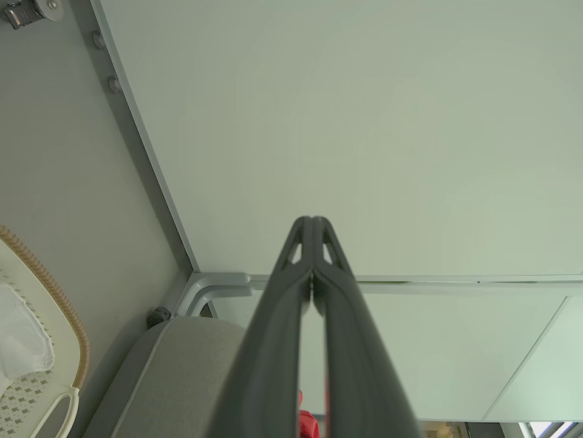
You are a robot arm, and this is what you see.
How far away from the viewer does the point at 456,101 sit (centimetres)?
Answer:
56.5 cm.
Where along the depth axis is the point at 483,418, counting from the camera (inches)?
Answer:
51.8 in.
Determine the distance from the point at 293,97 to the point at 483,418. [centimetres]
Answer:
163.3 cm.
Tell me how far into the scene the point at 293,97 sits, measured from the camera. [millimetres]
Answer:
599 mm.
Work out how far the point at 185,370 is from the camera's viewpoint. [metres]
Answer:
0.621 m.
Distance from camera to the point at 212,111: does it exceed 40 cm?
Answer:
Yes.
